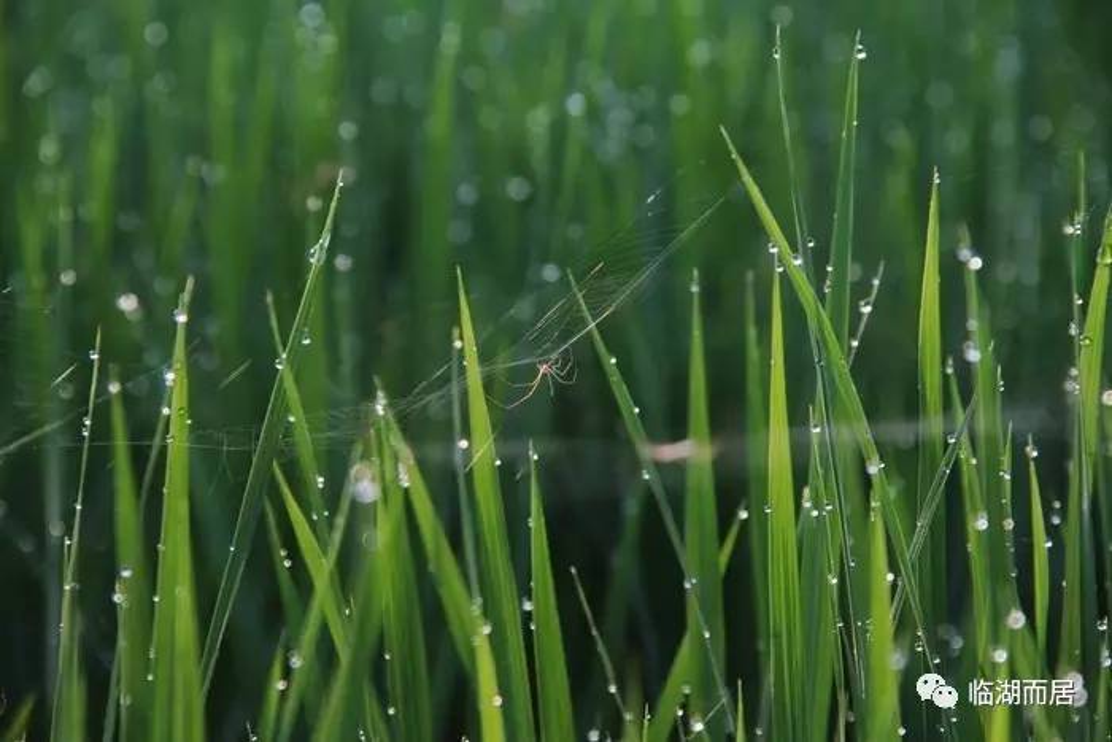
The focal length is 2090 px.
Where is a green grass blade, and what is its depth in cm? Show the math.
Pixel: (841, 386)
Opposite edges: (722, 129), (931, 658)
Apparent span = √((931 − 722)² + (658 − 129)²) = 569 px
Physical span ≈ 15.2 cm
Depth = focal length × physical span ÷ apparent span = 2090 × 15.2 ÷ 569 = 55.8 cm
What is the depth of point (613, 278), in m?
0.634
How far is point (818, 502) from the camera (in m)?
0.561
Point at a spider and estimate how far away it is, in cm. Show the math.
Pixel: (548, 374)
Opposite edges: (505, 407), (574, 358)
Apparent span = √((574 − 505)² + (407 − 358)²) = 85 px
Physical span ≈ 2.5 cm
Depth = focal length × physical span ÷ apparent span = 2090 × 2.5 ÷ 85 = 61.5 cm
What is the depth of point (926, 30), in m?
0.722
